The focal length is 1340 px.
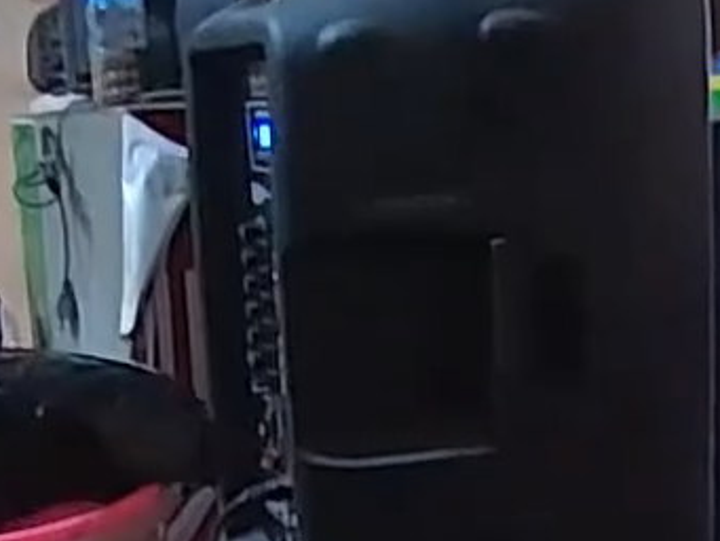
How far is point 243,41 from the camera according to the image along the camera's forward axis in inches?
37.19

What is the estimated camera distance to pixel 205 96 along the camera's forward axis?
104.8 cm

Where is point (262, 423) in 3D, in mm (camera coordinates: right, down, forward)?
(-78, 123, 1069)

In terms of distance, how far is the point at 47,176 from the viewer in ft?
5.460

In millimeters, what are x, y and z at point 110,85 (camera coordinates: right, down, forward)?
(-299, -221, 1602)

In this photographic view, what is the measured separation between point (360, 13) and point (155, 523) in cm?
35.3

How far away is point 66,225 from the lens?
5.543 ft

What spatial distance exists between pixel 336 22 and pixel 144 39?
769 millimetres

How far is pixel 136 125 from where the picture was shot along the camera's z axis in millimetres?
1450

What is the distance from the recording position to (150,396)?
769 mm

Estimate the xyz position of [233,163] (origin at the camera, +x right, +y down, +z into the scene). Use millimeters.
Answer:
(-100, -84, 1057)

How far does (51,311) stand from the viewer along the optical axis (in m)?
1.793

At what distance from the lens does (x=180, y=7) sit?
1.604 m

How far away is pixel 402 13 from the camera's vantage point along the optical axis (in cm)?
88.2
